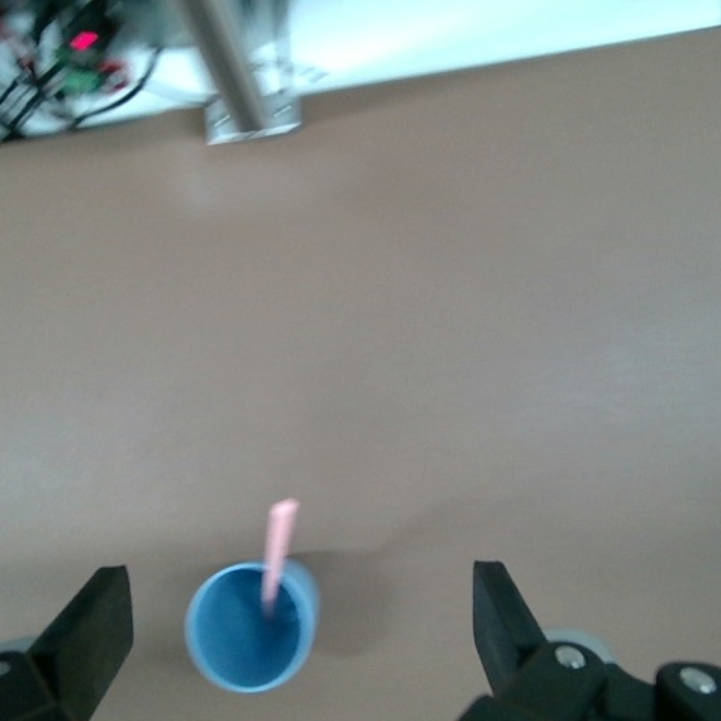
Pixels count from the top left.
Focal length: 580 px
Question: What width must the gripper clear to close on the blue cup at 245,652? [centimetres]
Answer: Just about 8.5 cm.

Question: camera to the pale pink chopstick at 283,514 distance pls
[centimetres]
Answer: 38.3 cm, roughly.

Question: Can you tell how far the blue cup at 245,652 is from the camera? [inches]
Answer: Somewhere near 16.0 in.

